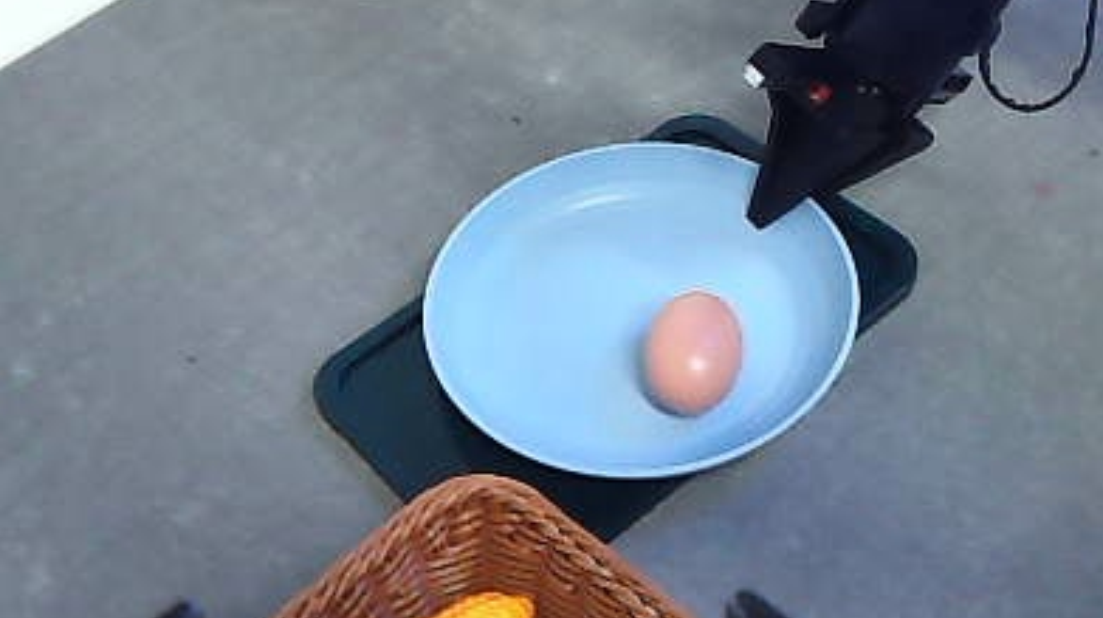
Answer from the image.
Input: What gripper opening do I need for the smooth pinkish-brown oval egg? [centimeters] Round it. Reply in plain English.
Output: It's about 4cm across.
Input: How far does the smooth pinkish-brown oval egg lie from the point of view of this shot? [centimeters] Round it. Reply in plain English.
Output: The smooth pinkish-brown oval egg sits about 59cm away.
